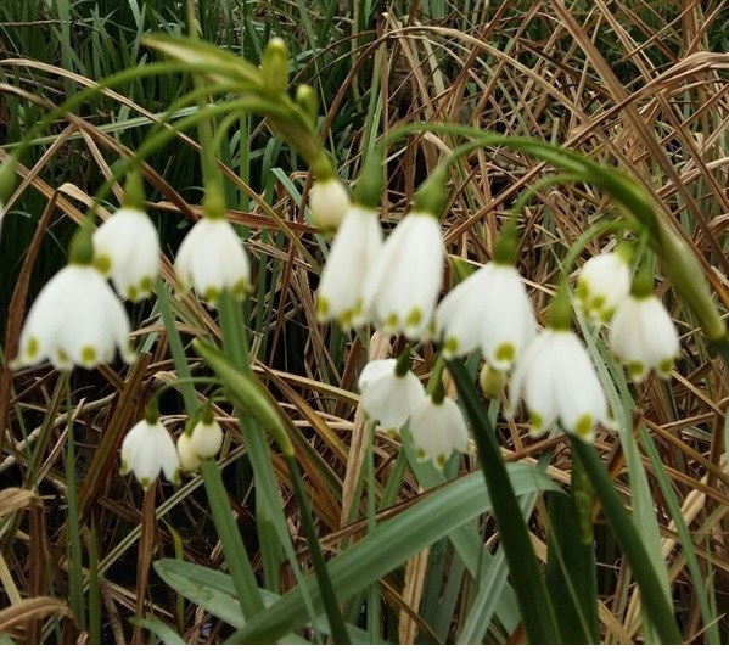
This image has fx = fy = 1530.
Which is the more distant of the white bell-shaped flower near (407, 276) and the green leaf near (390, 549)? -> green leaf
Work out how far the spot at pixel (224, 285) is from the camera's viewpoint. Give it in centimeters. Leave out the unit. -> 30.2
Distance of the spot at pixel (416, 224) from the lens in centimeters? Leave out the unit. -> 29.1
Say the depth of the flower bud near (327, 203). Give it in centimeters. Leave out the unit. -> 30.3
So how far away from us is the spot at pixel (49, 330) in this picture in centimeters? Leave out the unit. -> 29.5
